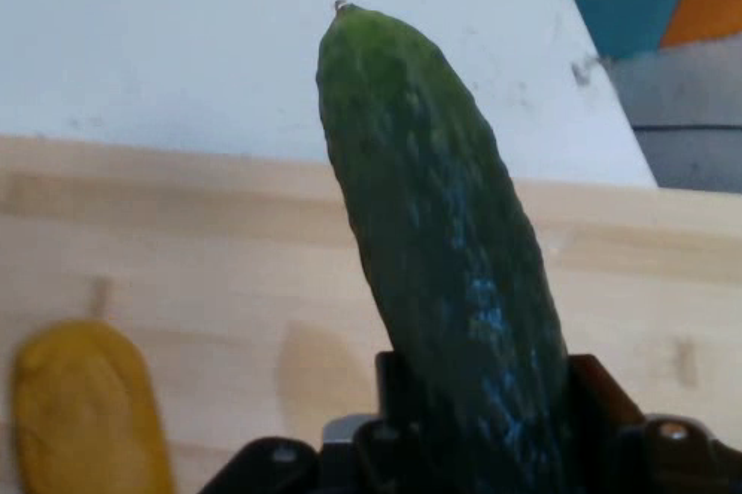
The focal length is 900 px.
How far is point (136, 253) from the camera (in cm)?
41.9
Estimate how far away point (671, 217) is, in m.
0.406
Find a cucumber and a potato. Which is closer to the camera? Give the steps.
Cucumber: at (450, 256), depth ~ 16.6 cm
Potato: at (90, 441), depth ~ 31.9 cm
Comparison: 16.6 < 31.9
Closer to the camera: cucumber
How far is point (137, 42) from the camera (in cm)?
49.2
